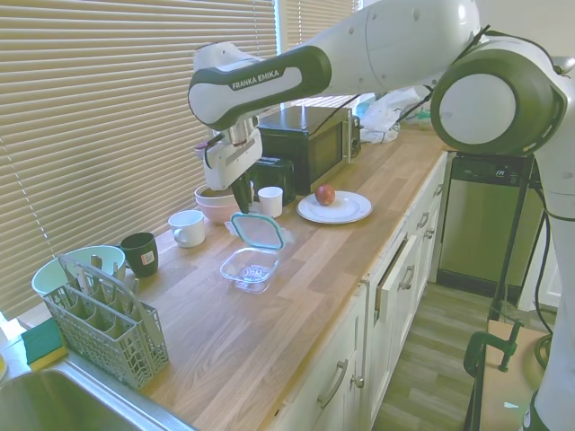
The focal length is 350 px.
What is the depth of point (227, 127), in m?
0.582
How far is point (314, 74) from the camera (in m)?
0.464
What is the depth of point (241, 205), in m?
0.815
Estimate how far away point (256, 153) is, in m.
0.816
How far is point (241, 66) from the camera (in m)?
0.586
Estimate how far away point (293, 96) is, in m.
0.492
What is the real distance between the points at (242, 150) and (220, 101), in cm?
21.9
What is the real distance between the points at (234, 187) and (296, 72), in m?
0.361
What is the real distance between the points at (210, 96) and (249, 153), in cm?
24.5
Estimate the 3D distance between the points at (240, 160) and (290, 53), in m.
0.314
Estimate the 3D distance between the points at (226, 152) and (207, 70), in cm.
18.1
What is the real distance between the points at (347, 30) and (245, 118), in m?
0.226
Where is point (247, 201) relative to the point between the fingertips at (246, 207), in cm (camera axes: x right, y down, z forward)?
0.4, -1.4, -2.0
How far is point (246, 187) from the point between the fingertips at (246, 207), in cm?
5.4
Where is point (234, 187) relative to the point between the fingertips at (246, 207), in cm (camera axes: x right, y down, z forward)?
-2.1, -4.5, -4.3
